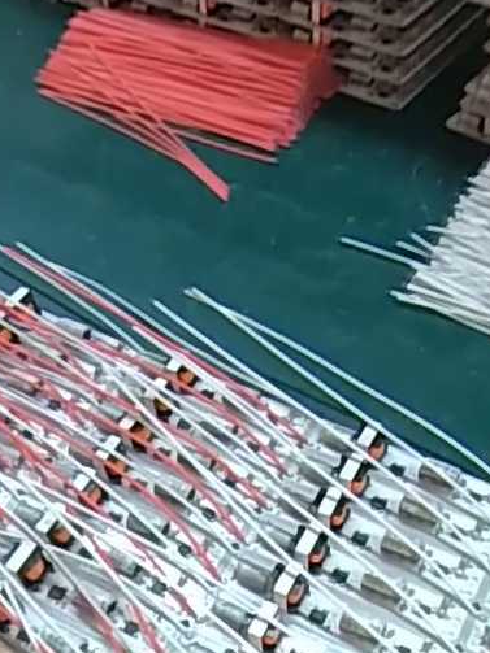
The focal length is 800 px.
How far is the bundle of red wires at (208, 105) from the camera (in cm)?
41.9
